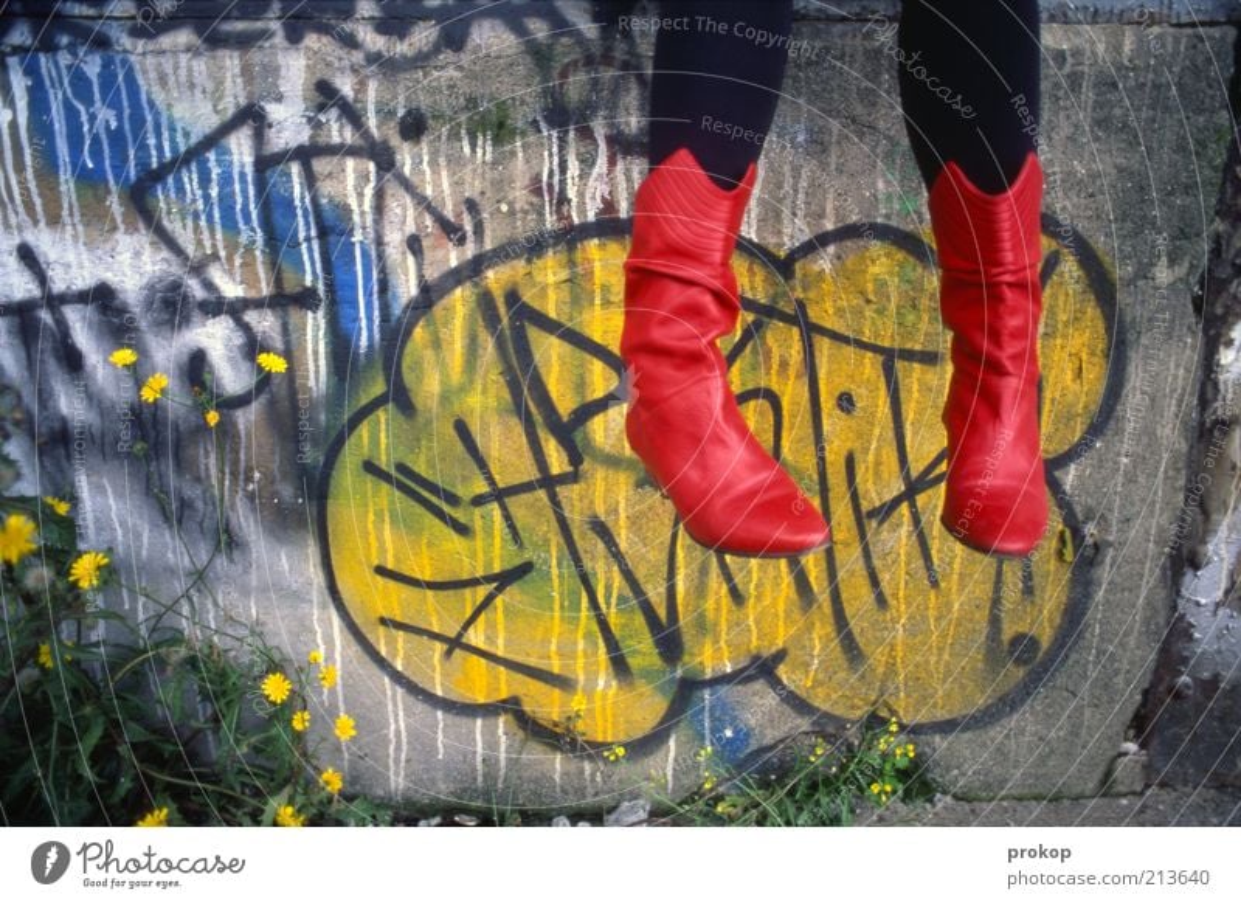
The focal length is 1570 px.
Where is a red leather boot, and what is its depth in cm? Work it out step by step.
Position in the image: (698, 371)
Edges: (658, 166), (739, 554)
Size in pixels = √((739 - 658)² + (554 - 166)²) = 396 px
True size ≈ 34.0 cm
Depth = focal length × true size / size in pixels = 1570 × 34.0 / 396 = 134.8 cm
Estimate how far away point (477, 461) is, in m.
1.42
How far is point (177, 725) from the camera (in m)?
1.41
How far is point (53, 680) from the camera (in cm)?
135.5
